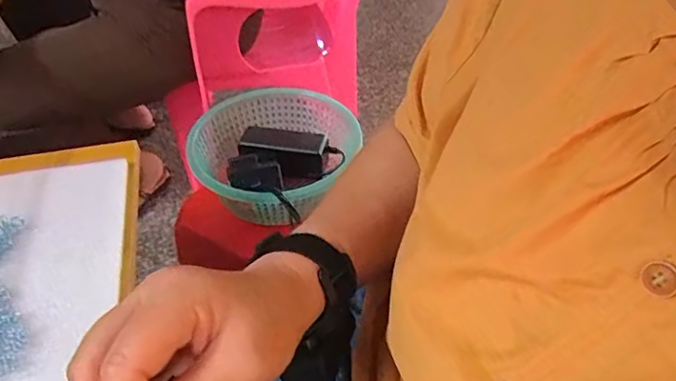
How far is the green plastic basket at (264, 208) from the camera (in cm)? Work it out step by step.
Edge pixels: (185, 145), (363, 145)
Physical size ≈ 26.1 cm
Apparent size = 363 - 185 = 178 px
Focal length ≈ 530 px
Depth = focal length × physical size / apparent size = 530 × 26.1 / 178 = 77.7 cm
